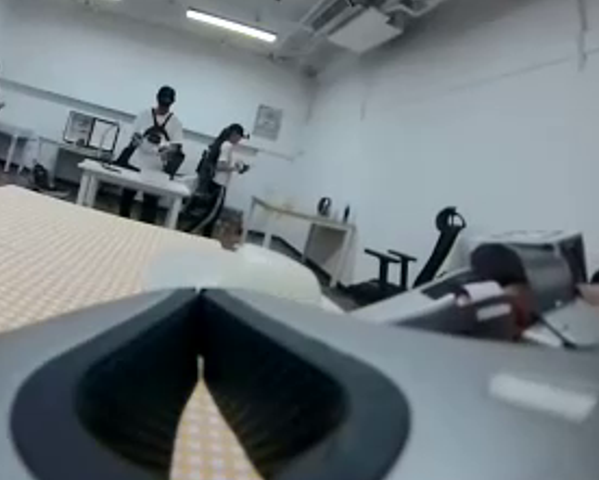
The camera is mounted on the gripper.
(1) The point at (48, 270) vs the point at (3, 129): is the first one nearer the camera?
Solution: Yes
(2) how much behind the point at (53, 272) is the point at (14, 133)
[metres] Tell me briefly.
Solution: Roughly 2.76 m.
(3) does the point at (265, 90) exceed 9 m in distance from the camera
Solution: No
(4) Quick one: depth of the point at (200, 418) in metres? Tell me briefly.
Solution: It's 0.35 m away.
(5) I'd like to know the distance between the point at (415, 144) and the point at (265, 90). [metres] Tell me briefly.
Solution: Close to 2.89 m.
